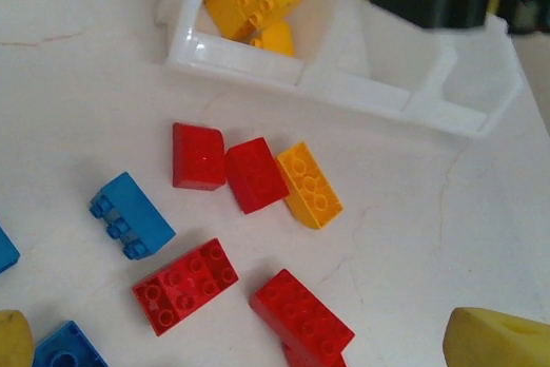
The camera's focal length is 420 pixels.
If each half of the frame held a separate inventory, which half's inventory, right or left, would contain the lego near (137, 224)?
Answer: Left
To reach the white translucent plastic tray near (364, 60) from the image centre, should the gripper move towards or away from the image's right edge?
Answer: Towards
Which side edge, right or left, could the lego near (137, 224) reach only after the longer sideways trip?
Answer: Right
